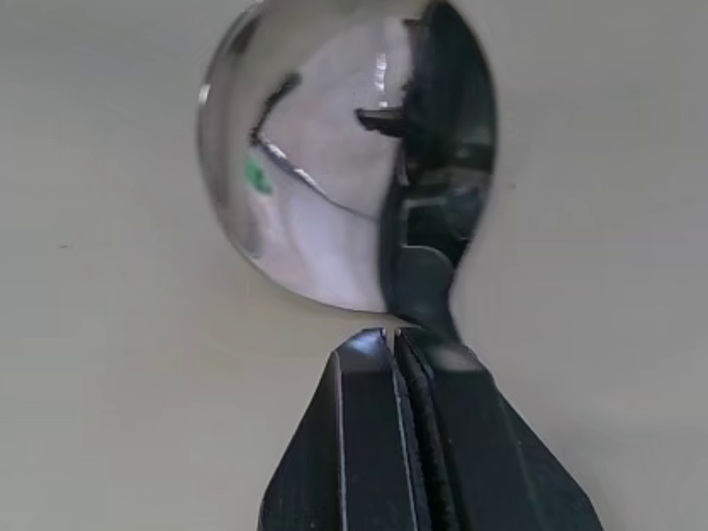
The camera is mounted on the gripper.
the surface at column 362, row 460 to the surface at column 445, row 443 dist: 0.009 metres.
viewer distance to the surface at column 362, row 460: 0.066 metres.
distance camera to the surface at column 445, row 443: 0.067 metres.
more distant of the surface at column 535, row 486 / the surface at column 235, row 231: The surface at column 235, row 231.
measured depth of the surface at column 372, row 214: 0.105 metres.
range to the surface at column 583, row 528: 0.061 metres.
